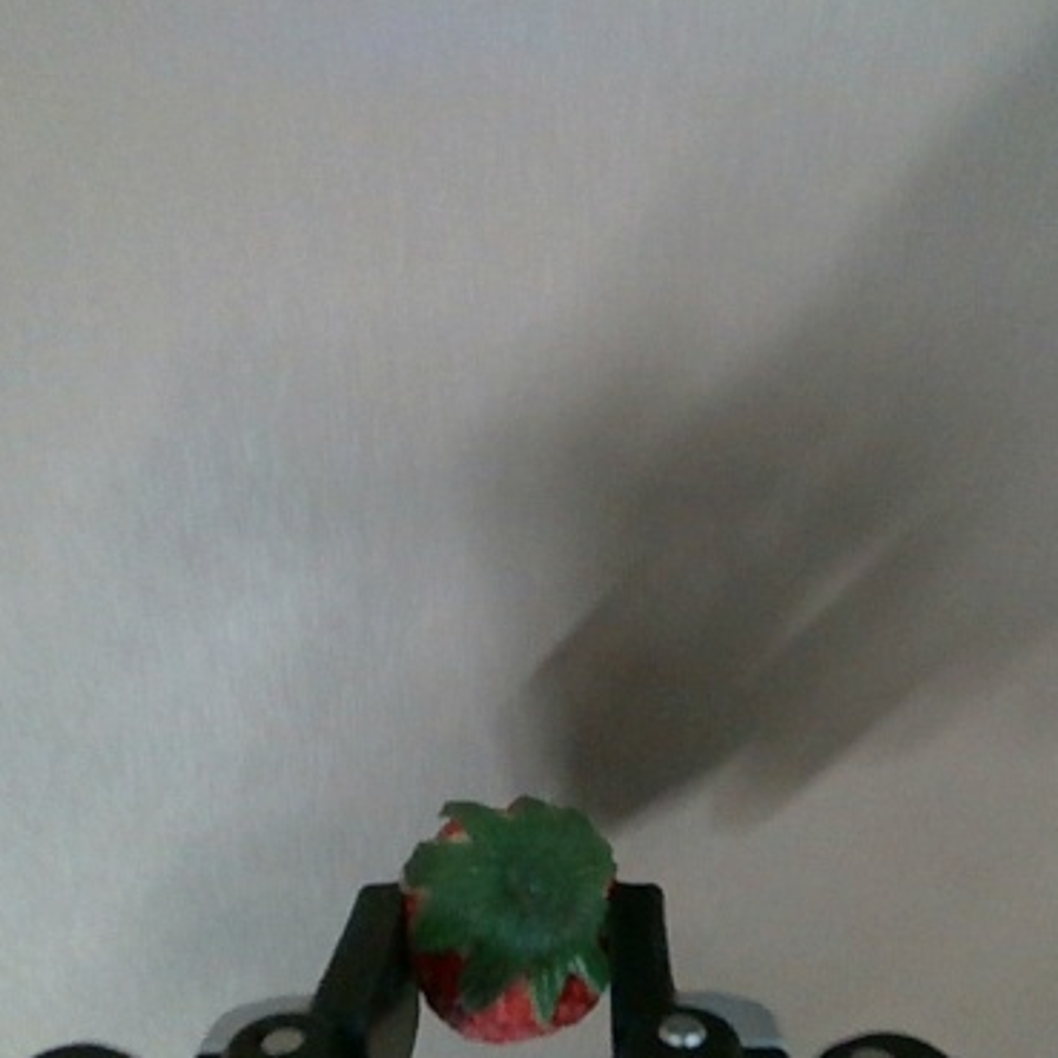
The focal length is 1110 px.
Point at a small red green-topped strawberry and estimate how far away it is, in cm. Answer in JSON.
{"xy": [508, 884], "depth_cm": 14.3}
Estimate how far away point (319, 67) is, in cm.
15.8
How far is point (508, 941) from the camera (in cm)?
13.9
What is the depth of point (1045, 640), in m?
0.175
